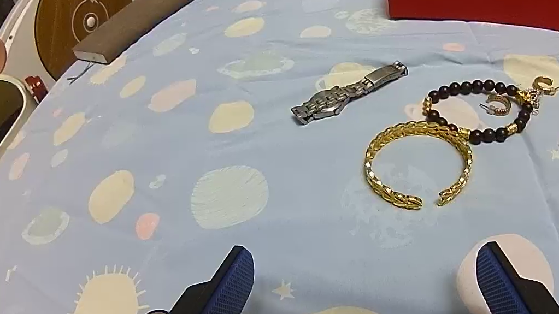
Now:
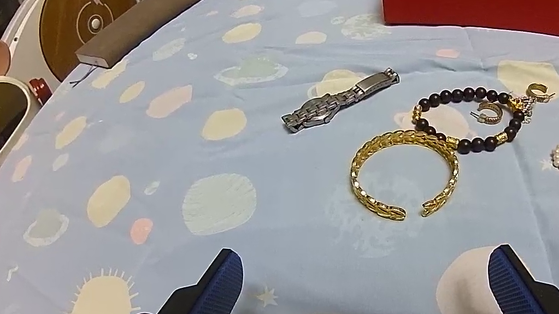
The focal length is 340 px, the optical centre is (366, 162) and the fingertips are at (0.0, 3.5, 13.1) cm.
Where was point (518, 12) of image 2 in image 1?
[520, 7]
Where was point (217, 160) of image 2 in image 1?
[226, 152]
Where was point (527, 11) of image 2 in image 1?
[529, 7]
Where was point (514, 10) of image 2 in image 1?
[517, 5]
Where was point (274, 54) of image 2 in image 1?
[279, 48]
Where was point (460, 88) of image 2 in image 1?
[468, 80]
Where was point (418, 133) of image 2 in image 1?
[430, 124]
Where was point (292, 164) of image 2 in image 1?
[304, 156]
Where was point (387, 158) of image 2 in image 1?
[400, 149]
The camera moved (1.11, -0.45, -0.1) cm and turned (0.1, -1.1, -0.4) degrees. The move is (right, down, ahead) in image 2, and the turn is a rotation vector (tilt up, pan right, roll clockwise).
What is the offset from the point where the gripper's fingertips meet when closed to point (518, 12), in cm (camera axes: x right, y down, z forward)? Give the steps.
Match in image 1: (520, 7)
Lens distortion: too large to triangulate
Depth ≈ 26.0 cm
Right of the camera ≈ 13.6 cm
Down from the camera ≈ -13.4 cm
Offset = (right, down, depth) − fingertips = (13.6, -13.4, 26.0) − (0.0, 3.5, 13.1) = (13.6, -16.9, 12.9) cm
Between the fingers? no
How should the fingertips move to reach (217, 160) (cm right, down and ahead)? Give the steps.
Match in image 1: (226, 152)
Lens distortion: too large to triangulate
Depth ≈ 20.5 cm
Right of the camera ≈ -9.6 cm
Down from the camera ≈ -0.1 cm
Offset = (right, down, depth) − fingertips = (-9.6, -0.1, 20.5) − (0.0, 3.5, 13.1) = (-9.6, -3.6, 7.4) cm
Between the fingers? no
